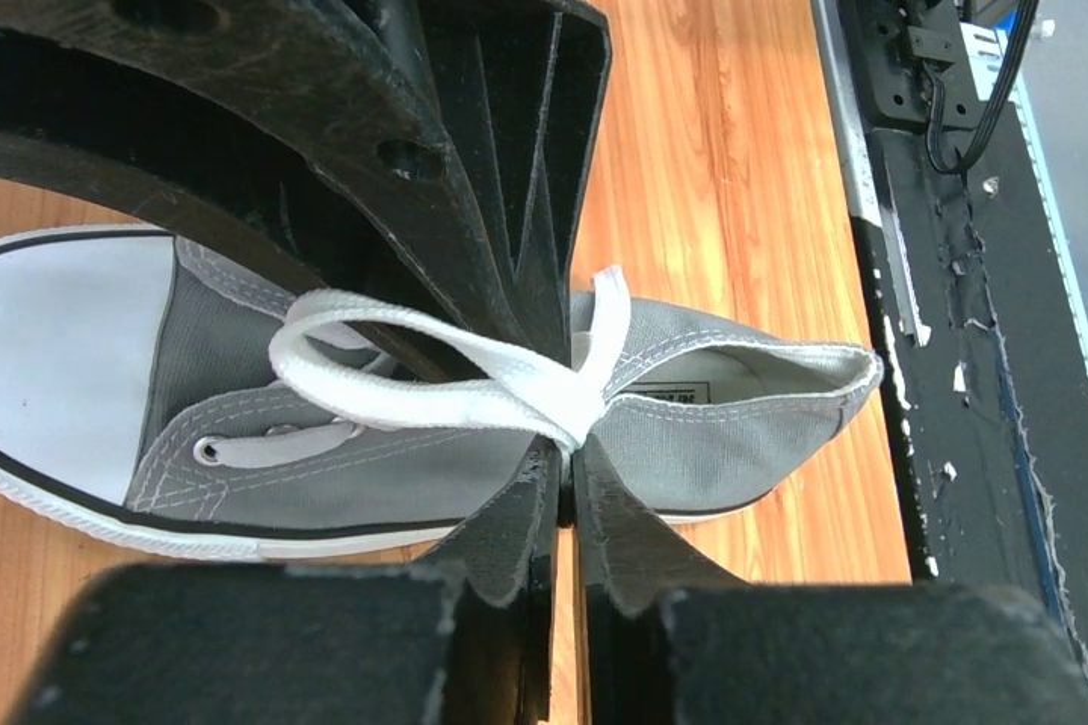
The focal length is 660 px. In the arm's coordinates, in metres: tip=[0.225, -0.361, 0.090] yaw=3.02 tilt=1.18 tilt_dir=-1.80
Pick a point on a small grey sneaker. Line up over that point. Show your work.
Small grey sneaker: pixel (111, 408)
Going straight down, the gripper lands at: (508, 479)
Error right in the picture: about -0.105 m
Error up in the picture: about 0.008 m
Picture right, in the arm's axes = (cos(yaw), sin(yaw)) = (cos(3.02), sin(3.02)) = (-0.993, 0.121)
Picture up, in the arm's axes = (-sin(yaw), cos(yaw)) = (-0.121, -0.993)
Move = error right * picture right + error up * picture up = -0.105 * (-0.993, 0.121) + 0.008 * (-0.121, -0.993) = (0.103, -0.021) m
Target = tip + move = (0.225, -0.361) + (0.103, -0.021) = (0.328, -0.382) m
Length of the move = sqrt(0.103^2 + (-0.021)^2) = 0.105 m
Lined up before moving (within 0.02 m)? 0.105 >= 0.02, so no
